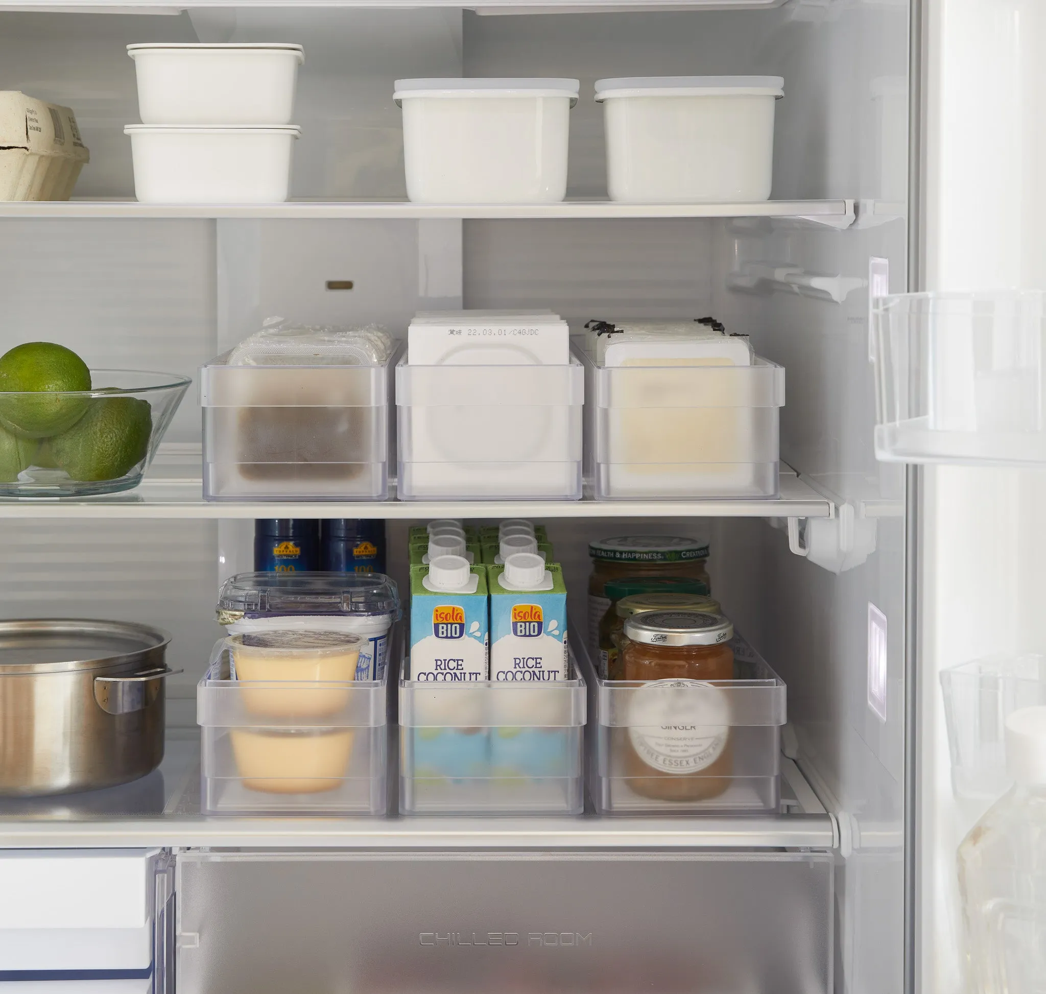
How far away does the white lidded tub at <689, 137> sit from the point where this was shot?
A. 1.2 metres
B. 2.0 metres
A
depth from camera for the frosted plastic bin at <684, 704>
A. 1.2 metres
B. 0.8 metres
A
What's the camera's distance to the white container lid at <689, 87>?
A. 1.2 metres
B. 2.3 metres
A
whether the jar of preserve with amber contents at <677, 704> is farther from the viewer than pixel <165, 264>
A. No
B. Yes
A
What distance is the clear plastic organizer bin at <683, 431> from the camera at?
A. 2.2 metres
B. 7.3 metres
C. 1.2 metres
D. 4.0 metres
C
In this picture, how far from the camera is the clear plastic lid at <306, 595>?
A. 1.3 metres
B. 1.9 metres
A
How far back from the lens is pixel <81, 731>?
A. 0.1 metres
B. 0.6 metres
C. 1.3 metres
D. 0.3 metres
C
What is the true 3D distance from the white container lid at <689, 87> to the frosted plastic bin at <684, 704>?
A. 0.2 metres
B. 0.4 metres
C. 0.3 metres
D. 0.6 metres
B
